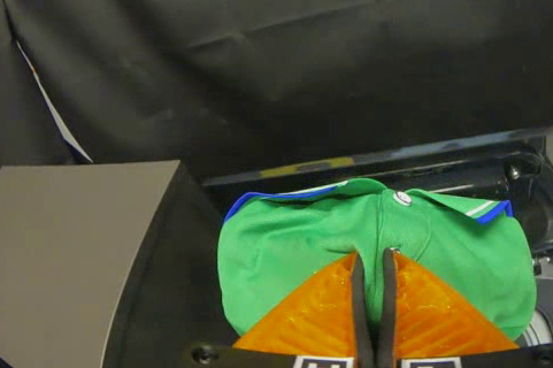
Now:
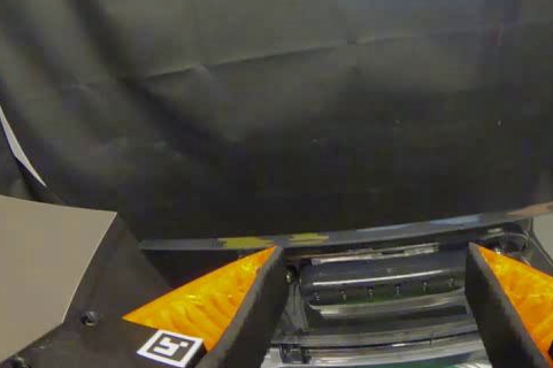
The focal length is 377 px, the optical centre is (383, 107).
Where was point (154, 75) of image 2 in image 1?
[195, 46]
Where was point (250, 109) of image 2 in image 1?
[289, 70]
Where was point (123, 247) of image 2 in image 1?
[185, 192]
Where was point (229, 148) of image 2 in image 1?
[272, 109]
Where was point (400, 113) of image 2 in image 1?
[431, 65]
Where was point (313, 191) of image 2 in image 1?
[354, 144]
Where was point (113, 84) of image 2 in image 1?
[156, 58]
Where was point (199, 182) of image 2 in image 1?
[245, 143]
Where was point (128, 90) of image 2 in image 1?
[171, 62]
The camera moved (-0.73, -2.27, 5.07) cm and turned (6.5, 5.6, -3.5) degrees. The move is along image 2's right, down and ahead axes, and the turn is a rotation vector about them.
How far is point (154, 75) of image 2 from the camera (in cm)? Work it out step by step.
Match in image 1: (195, 46)
Lens distortion: too large to triangulate
Depth by eye ≈ 68.9 cm
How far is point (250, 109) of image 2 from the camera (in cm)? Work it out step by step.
Match in image 1: (289, 70)
Lens distortion: too large to triangulate
Depth by eye ≈ 76.0 cm
